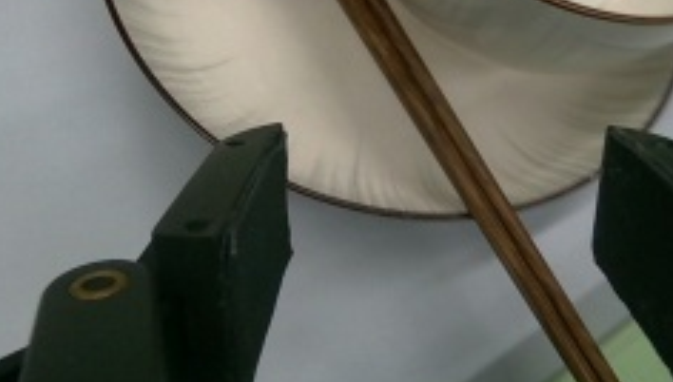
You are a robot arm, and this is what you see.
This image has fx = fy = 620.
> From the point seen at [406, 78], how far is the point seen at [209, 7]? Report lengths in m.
Close to 0.068 m.
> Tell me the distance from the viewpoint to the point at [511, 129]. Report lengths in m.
Depth: 0.185 m.
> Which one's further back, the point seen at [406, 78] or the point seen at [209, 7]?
The point seen at [209, 7], I'd say.
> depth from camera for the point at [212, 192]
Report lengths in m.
It's 0.083 m away.
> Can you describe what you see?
My two dark gripper fingers are in front of a cream plate with a dark rim, with a pair of brown wooden chopsticks lying across its edge on a pale surface.
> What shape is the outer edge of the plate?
Its edge is curved and looks round.
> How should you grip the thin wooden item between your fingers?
Gently, across its narrow width
